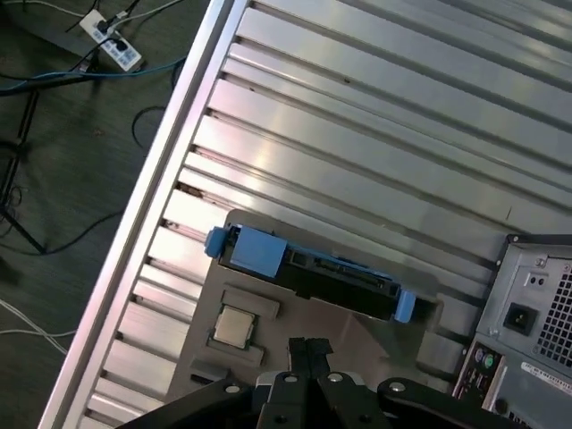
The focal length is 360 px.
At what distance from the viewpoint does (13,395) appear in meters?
1.18

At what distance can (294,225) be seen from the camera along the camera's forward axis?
1.156ft

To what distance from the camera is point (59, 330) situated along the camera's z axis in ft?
3.88

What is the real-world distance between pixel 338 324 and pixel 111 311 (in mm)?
223

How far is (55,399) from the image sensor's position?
0.34 metres

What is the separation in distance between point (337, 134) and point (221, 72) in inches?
5.30

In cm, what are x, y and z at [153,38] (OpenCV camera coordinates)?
(-45.0, -61.9, 121.2)

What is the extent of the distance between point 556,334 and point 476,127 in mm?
204

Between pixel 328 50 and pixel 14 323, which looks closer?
pixel 328 50

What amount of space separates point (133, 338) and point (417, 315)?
27.4 cm

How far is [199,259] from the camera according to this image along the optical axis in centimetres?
35.2

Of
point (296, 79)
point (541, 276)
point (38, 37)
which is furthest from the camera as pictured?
point (38, 37)

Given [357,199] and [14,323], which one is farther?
[14,323]

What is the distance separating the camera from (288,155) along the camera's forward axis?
14.06 inches

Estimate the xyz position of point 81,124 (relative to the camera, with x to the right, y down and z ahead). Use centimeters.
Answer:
(-68.6, -31.9, 119.3)

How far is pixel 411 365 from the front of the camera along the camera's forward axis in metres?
0.34

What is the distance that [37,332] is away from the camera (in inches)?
46.44

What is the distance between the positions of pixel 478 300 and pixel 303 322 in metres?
0.18

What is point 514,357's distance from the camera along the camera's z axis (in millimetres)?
283

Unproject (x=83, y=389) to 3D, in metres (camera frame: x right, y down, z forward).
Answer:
(-0.197, 0.168, 0.345)

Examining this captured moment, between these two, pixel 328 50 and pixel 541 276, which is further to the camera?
pixel 328 50

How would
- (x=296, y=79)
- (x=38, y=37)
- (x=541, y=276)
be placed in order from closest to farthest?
(x=541, y=276), (x=296, y=79), (x=38, y=37)

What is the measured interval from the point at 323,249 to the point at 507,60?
0.898 feet
